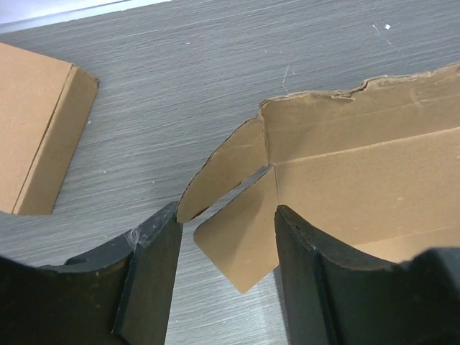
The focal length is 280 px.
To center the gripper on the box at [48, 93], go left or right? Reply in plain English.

Relative to my fingers, the box at [48, 93] is on my left.

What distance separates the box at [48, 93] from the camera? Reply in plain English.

Relative to the camera, the box at [48, 93] sits at a depth of 31.8 cm.

